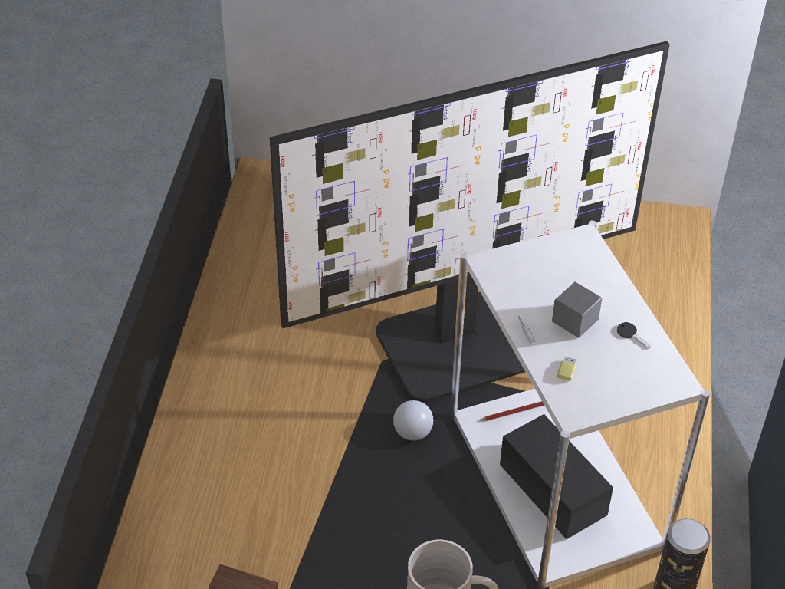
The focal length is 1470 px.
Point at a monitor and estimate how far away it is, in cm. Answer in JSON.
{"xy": [455, 198], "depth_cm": 198.8}
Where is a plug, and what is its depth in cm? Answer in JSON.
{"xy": [566, 369], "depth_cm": 175.1}
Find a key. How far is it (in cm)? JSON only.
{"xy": [631, 333], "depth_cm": 179.8}
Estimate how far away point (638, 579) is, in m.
1.945
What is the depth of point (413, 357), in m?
2.193
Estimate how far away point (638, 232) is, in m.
2.400
